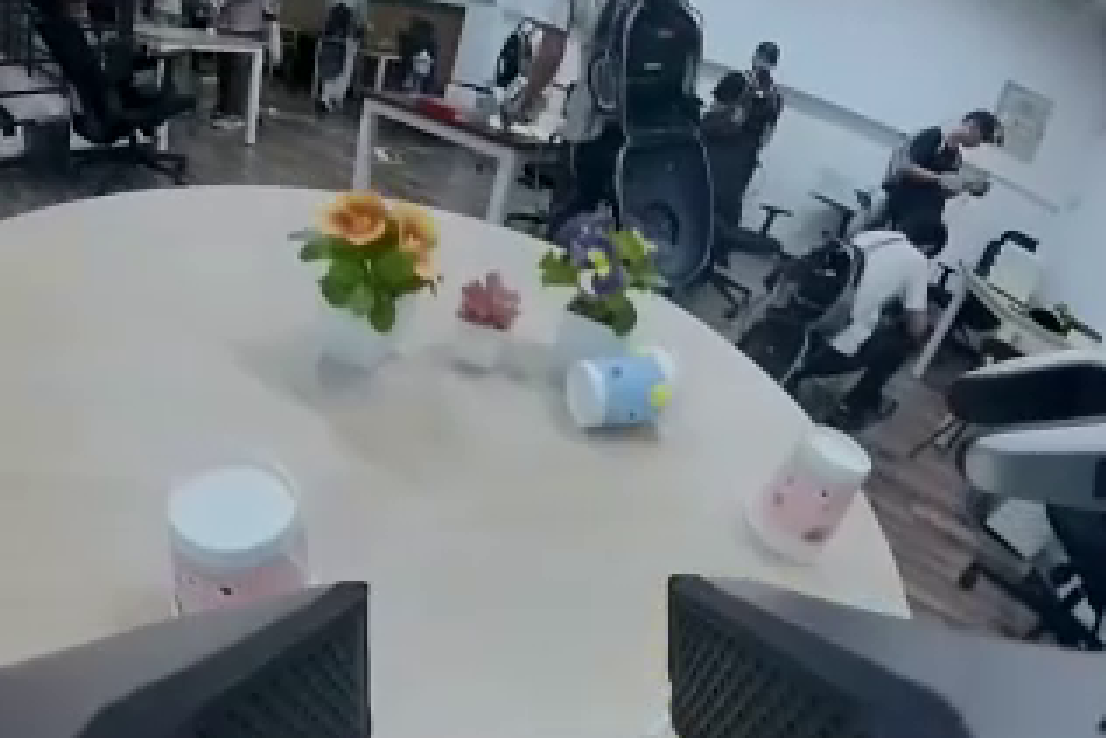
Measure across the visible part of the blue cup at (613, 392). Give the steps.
Real size ≈ 9.0 cm
Endpoints: (567, 400), (674, 382)
Size in the image = sqrt((674 - 567)^2 + (400 - 382)^2) = 109 px
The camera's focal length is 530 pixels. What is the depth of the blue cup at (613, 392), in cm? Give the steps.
Depth = focal length * real size / size in the image = 530 * 9.0 / 109 = 43.8 cm
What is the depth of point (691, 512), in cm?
38.0
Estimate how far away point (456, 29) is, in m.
5.022
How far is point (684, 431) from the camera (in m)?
0.474
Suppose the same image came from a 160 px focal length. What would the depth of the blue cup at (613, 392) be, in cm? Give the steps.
Depth = focal length * real size / size in the image = 160 * 9.0 / 109 = 13.2 cm
